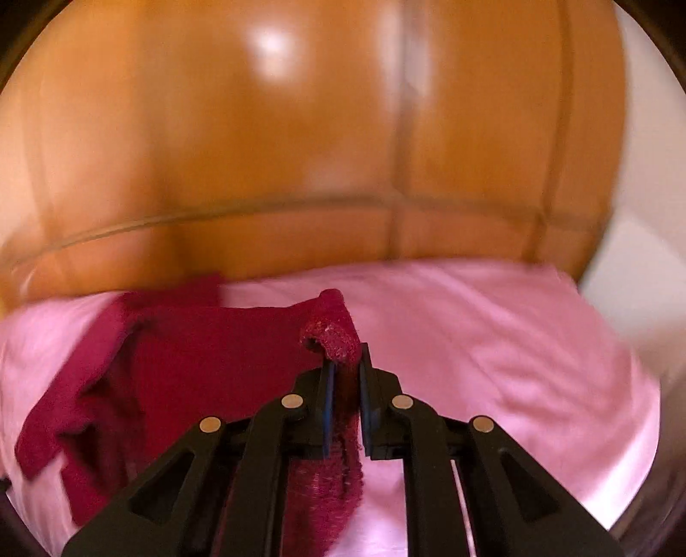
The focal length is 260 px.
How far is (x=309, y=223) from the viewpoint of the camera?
1.402 ft

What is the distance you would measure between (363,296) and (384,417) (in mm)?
356

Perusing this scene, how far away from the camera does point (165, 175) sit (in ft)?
1.068

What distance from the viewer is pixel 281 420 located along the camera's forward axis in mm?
63

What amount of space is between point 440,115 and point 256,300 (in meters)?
0.412

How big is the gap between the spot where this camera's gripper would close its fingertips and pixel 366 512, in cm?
17.8

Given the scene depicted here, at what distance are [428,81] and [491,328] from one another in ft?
1.279

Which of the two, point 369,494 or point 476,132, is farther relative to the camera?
point 476,132

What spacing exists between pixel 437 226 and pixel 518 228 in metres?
0.204

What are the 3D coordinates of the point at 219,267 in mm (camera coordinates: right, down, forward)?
(-225, -35, 450)

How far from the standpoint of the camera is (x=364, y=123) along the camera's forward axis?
32.9 centimetres

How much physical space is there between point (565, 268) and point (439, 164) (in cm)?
53.8

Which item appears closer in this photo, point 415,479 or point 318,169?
point 415,479

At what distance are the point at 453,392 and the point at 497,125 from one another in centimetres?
41.4

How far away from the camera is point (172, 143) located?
298 millimetres

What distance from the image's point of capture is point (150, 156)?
11.77 inches

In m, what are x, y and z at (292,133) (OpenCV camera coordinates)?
(-0.072, -0.217, 0.328)

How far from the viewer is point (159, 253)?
16.07 inches

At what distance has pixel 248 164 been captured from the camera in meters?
0.347

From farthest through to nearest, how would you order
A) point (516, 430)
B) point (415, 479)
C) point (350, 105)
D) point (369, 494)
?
1. point (350, 105)
2. point (516, 430)
3. point (369, 494)
4. point (415, 479)

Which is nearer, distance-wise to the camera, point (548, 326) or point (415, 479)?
point (415, 479)

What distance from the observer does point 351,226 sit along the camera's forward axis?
44.0cm

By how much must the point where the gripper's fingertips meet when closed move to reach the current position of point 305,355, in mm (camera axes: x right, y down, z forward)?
(-47, 47, 186)

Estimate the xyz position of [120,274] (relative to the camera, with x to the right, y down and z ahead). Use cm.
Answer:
(-46.7, -2.5, 41.3)

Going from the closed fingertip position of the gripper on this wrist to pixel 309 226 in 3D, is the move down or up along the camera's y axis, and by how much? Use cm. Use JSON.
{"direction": "up", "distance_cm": 13.6}

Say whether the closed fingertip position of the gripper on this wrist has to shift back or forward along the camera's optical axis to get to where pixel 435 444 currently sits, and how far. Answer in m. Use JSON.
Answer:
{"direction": "back", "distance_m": 0.075}

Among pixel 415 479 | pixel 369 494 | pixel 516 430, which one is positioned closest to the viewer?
pixel 415 479
